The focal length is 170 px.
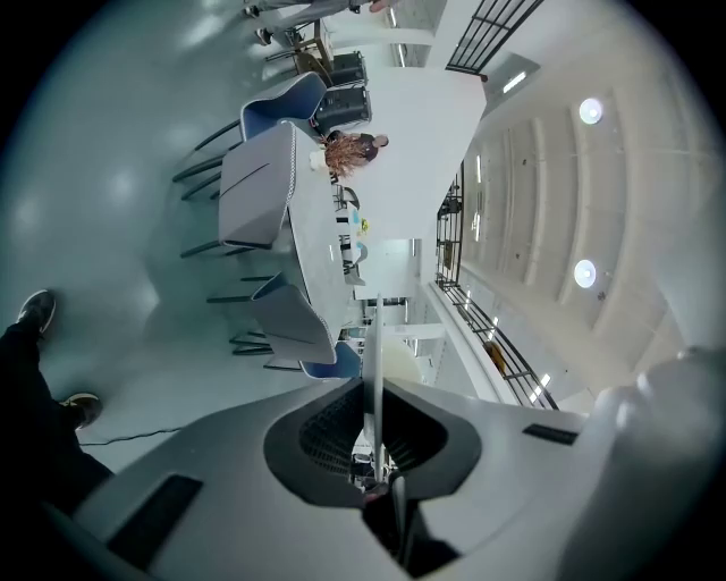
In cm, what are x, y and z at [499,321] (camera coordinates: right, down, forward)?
(518.2, 112.5, 561.8)

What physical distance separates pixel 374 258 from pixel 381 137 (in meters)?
3.951

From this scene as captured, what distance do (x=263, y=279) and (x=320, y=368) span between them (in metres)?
0.793

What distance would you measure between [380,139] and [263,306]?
3660mm

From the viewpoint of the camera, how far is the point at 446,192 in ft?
10.290

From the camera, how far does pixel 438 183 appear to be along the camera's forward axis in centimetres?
306.4

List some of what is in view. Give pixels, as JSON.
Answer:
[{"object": "plate", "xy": [371, 361]}]

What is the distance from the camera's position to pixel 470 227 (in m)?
6.955

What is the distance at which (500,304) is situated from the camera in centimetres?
555.8

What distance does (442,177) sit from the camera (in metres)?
3.002

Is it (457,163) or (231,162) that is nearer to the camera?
(231,162)

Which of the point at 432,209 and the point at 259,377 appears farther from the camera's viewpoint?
the point at 432,209

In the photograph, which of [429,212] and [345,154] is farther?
[429,212]

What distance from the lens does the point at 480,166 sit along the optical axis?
5521 mm

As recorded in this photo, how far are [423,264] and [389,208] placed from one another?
2.481 meters

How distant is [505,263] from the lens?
5.524 m

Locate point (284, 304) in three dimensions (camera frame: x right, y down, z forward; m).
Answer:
(-0.343, 0.050, 0.679)

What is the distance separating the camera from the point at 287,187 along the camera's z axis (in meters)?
0.413
